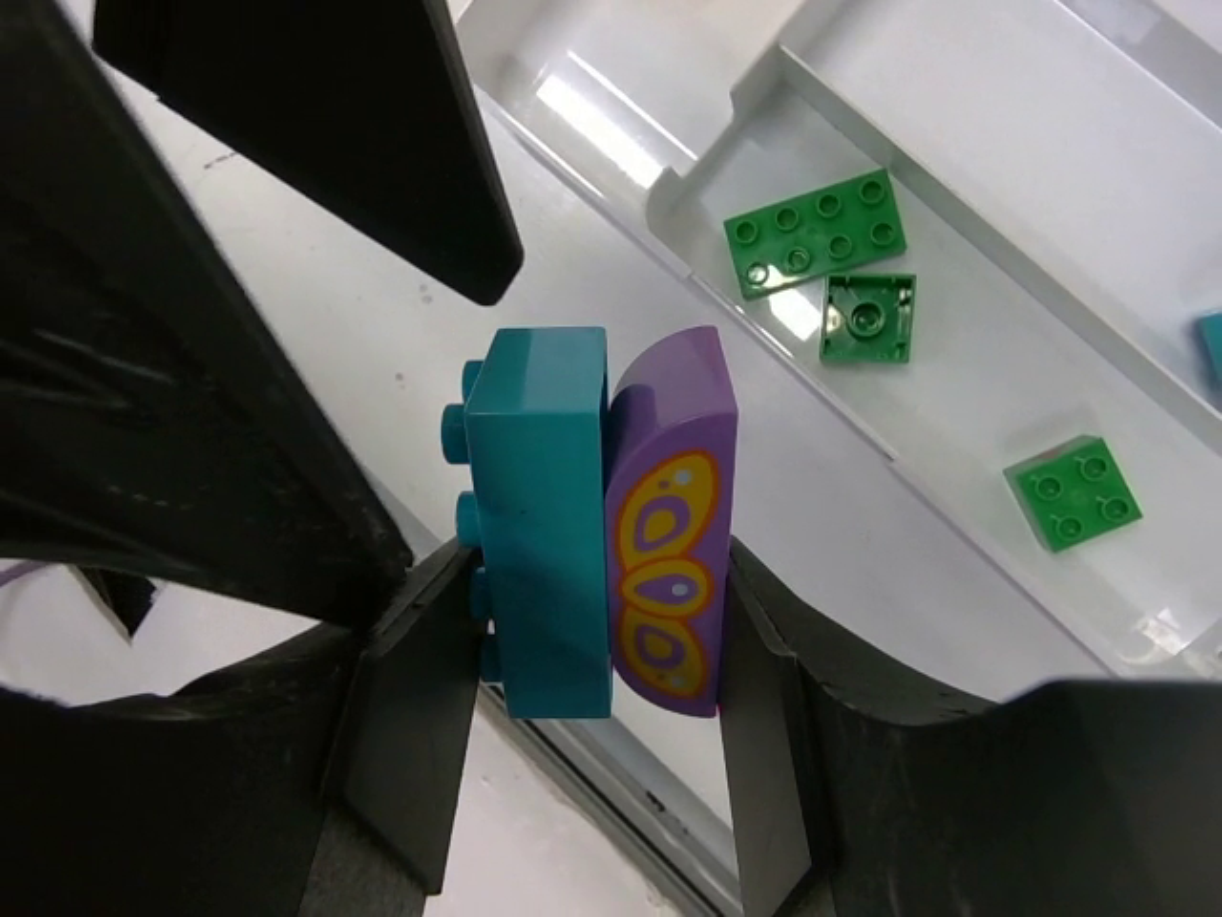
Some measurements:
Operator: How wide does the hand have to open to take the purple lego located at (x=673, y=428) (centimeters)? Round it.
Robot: 2 centimeters
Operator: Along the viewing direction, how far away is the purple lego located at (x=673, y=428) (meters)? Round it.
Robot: 0.10 meters
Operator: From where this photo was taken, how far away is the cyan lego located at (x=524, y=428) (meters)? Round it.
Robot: 0.10 meters
